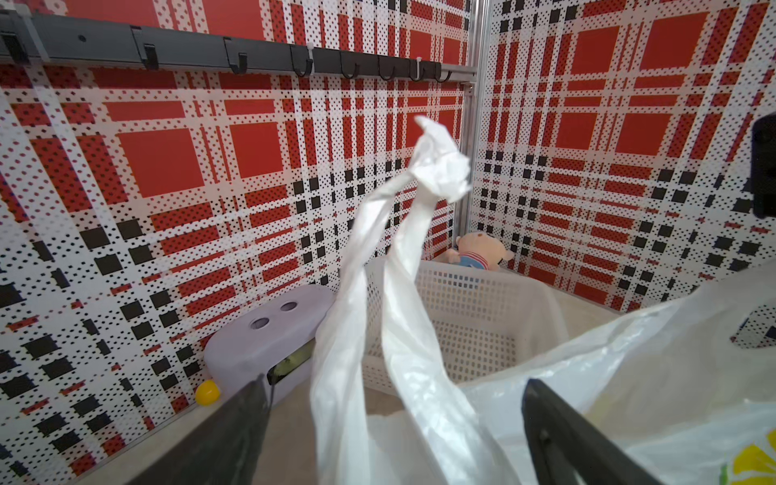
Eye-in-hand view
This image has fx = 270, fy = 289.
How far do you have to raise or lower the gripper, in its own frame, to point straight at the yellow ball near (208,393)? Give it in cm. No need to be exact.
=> It's 26 cm down.
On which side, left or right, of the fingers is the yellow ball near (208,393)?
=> Looks like left.
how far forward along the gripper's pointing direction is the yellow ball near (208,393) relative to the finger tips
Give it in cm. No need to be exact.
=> 18 cm or so.
